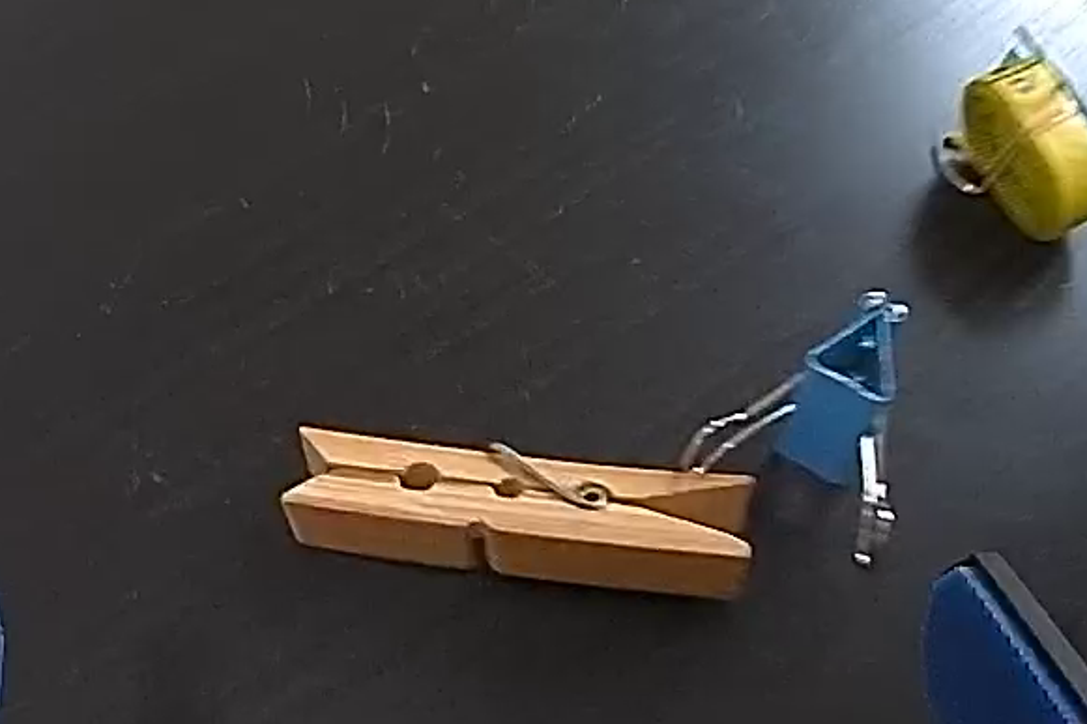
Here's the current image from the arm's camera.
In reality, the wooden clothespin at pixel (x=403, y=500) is 15 mm wide.
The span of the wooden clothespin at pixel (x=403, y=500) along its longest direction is 58 mm.
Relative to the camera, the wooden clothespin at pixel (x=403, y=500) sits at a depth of 145 mm.
